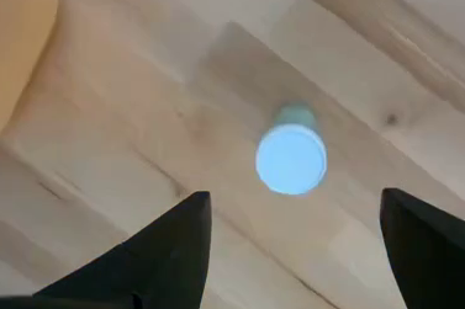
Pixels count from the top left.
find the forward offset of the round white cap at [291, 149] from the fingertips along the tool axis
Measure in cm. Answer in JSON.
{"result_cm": 4}

